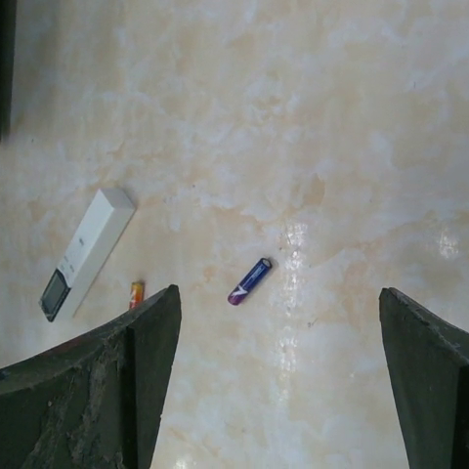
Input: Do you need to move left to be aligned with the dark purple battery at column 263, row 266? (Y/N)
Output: Y.
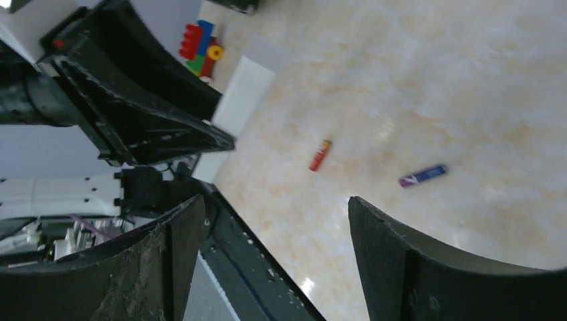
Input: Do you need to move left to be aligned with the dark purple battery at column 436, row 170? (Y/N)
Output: N.
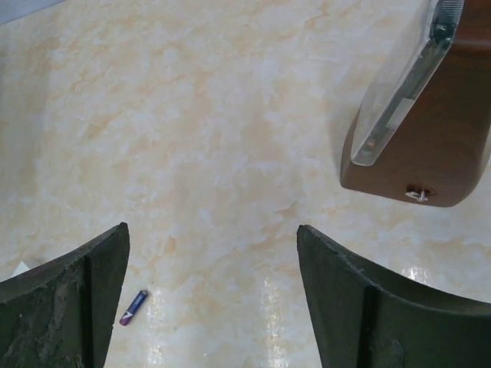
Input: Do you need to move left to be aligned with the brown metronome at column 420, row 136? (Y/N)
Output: N.
